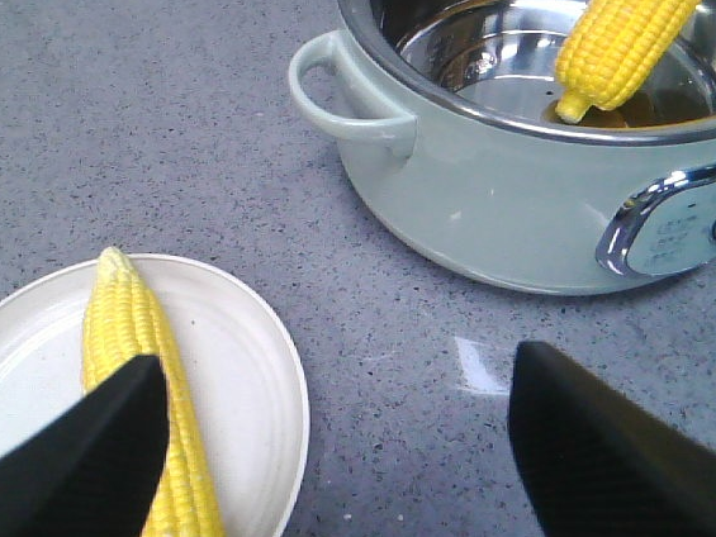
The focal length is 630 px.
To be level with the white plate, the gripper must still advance 19 cm.
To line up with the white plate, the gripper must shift left.
